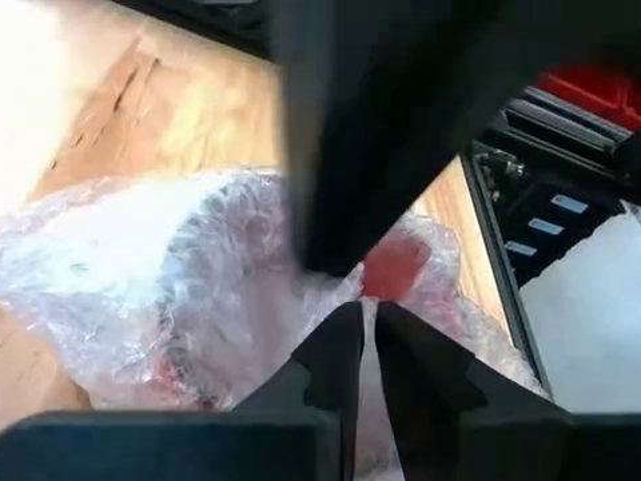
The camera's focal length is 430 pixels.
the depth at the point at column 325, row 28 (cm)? Somewhere near 6.5cm.
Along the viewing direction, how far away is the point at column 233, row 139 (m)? It's roughly 0.288m from the lens.
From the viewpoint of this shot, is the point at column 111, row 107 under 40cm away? Yes
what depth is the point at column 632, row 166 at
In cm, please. Around 48.2cm.
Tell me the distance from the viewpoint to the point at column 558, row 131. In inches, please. 18.0in, roughly.
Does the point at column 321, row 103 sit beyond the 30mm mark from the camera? Yes
